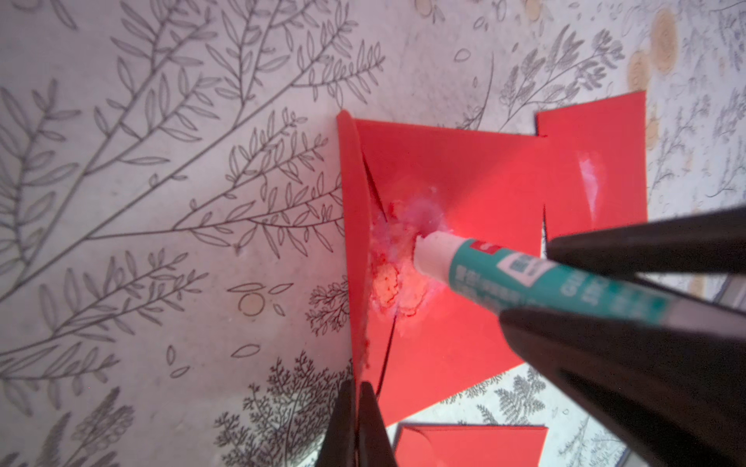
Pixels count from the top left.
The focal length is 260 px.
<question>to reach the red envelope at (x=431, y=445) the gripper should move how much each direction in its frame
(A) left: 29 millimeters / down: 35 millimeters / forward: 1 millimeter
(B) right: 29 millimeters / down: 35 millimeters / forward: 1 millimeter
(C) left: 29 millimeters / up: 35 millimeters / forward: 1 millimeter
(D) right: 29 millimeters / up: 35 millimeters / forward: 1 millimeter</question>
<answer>(B) right: 29 millimeters / down: 35 millimeters / forward: 1 millimeter</answer>
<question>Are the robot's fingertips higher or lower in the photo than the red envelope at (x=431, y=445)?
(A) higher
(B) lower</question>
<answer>(A) higher</answer>
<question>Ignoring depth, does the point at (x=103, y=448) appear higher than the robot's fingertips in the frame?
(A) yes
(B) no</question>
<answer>(B) no</answer>
